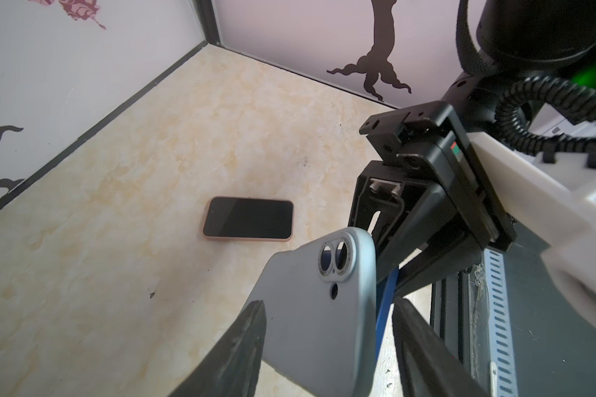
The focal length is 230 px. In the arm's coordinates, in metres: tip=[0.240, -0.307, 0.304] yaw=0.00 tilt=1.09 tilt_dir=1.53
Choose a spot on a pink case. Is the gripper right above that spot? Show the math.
Pink case: pixel (248, 218)
Spot straight below the gripper: (305, 346)
Gap right in the image ≈ -0.109 m
Gap up in the image ≈ 0.175 m
Image right, in the arm's axes = (cos(yaw), sin(yaw)) = (cos(0.00), sin(0.00)) = (1.000, 0.000)
Image up, in the arm's axes = (-sin(yaw), cos(yaw)) = (0.000, 1.000)
Move = gap right × image right + gap up × image up = -0.109 × (1.000, 0.000) + 0.175 × (0.000, 1.000) = (-0.109, 0.175) m
Goal = tip + move = (0.240, -0.307) + (-0.109, 0.175) = (0.131, -0.132) m
Distance to move = √((-0.109)² + 0.175²) = 0.206 m
Lined up (within 0.02 m)? 0.206 ≥ 0.02, so no
